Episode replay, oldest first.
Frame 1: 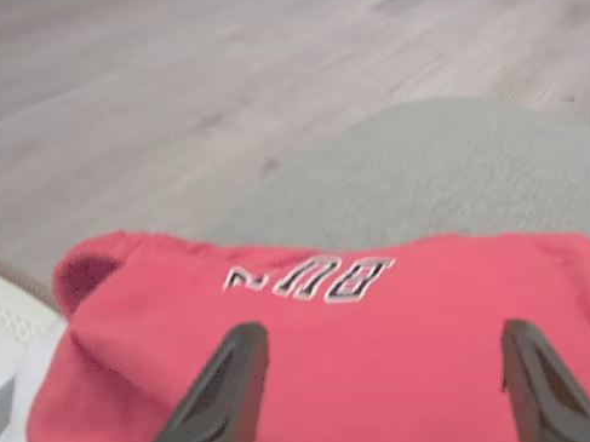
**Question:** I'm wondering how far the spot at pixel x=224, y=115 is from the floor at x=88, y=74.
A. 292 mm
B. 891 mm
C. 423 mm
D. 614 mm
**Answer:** A.

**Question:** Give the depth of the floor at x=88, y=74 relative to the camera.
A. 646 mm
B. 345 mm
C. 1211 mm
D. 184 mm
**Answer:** C.

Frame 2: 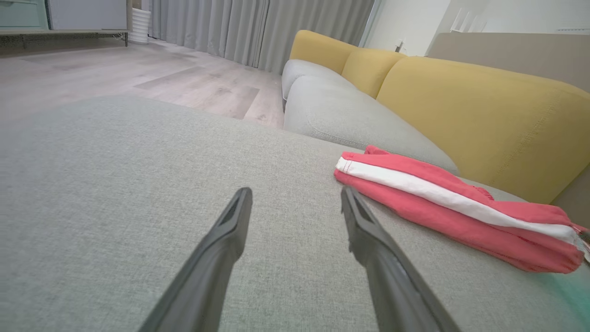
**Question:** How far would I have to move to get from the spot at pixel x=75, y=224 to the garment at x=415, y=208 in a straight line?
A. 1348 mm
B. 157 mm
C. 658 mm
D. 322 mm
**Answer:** D.

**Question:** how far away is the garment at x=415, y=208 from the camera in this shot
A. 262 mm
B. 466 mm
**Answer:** A.

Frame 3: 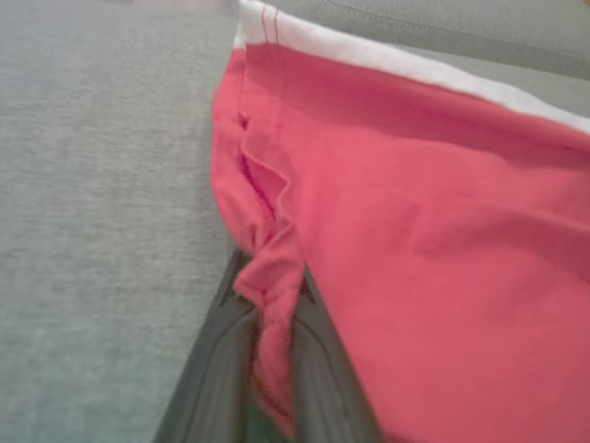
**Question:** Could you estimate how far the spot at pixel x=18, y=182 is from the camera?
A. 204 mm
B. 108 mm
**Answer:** B.

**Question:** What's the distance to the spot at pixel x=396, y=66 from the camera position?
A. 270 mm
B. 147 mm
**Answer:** B.

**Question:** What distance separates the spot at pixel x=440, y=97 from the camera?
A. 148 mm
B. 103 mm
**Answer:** A.

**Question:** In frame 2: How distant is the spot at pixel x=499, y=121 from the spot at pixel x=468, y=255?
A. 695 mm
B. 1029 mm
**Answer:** A.

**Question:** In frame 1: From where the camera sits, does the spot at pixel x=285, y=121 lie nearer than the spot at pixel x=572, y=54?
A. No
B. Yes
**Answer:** B.

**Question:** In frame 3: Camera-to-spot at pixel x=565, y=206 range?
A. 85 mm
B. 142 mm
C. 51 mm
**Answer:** B.

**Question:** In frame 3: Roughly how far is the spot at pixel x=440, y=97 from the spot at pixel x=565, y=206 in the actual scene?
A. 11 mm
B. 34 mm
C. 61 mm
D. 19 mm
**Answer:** C.

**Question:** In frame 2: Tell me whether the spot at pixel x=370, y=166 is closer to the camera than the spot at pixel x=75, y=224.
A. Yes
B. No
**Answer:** B.

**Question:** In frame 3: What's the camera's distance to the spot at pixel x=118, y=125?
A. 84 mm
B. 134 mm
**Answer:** B.

